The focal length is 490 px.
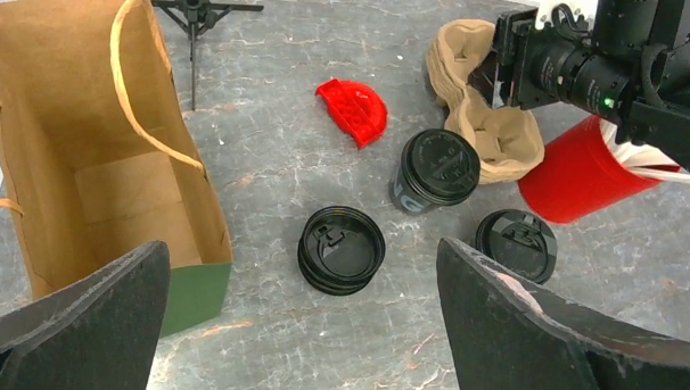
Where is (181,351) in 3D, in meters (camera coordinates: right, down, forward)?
(-0.172, 0.165, 0.505)

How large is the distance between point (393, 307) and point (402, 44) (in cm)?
37.7

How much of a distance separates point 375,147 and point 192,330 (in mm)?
318

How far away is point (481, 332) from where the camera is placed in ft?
0.373

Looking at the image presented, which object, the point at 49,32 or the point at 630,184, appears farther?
the point at 630,184

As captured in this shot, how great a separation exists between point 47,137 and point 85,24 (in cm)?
13.7

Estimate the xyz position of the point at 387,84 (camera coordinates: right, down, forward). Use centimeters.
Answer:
(5.8, -15.3, 68.9)

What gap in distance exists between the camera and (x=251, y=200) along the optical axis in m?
0.581

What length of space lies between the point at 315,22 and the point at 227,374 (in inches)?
18.90

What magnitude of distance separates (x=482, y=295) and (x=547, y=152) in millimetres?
578

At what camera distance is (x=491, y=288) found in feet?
0.352

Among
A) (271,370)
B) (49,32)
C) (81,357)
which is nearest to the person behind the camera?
(81,357)

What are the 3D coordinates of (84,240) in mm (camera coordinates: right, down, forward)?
(-258, 45, 468)

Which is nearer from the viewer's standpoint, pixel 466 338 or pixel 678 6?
pixel 466 338

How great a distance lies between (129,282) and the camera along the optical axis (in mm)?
111

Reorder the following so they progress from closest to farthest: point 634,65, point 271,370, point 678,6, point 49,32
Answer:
point 49,32
point 678,6
point 634,65
point 271,370

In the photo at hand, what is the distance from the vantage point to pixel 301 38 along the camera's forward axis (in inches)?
26.76

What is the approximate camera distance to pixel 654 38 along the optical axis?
0.386 meters

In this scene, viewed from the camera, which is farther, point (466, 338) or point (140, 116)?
point (140, 116)

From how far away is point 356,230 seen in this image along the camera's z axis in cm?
56.2

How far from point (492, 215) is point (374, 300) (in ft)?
0.539

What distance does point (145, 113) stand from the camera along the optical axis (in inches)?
18.51

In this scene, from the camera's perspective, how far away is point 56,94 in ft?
1.308
